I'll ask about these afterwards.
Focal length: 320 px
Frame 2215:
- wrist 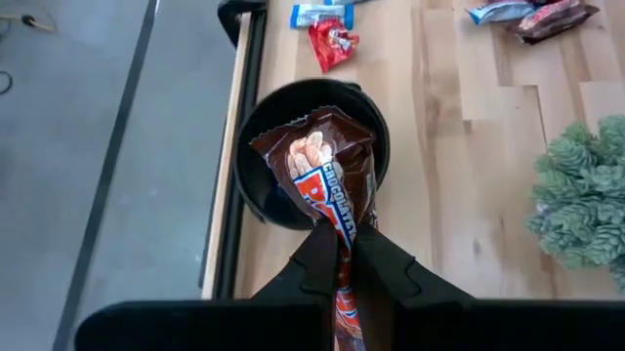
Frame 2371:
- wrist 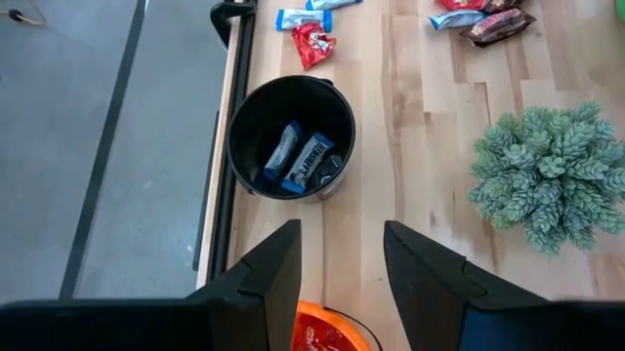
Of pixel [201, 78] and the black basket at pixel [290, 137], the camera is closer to the black basket at pixel [290, 137].
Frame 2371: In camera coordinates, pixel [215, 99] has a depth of 153 cm.
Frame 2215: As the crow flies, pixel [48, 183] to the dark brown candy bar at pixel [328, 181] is 202 cm.
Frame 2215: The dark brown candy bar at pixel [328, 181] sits 9 cm from the camera.
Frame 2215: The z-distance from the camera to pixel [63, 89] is 175 cm.
